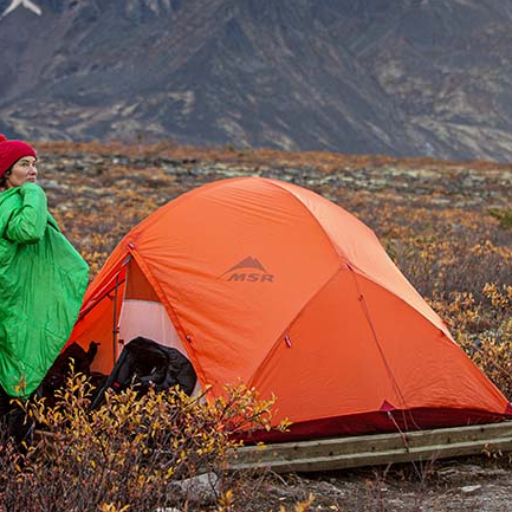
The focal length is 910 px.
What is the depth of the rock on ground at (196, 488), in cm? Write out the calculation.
Edges: (166, 496), (219, 485)
True size ≈ 34.5 cm
Size in the image = √((219 - 166)² + (496 - 485)²) = 54 px
Distance from the camera = focal length × true size / size in the image = 910 × 34.5 / 54 = 581.4 cm
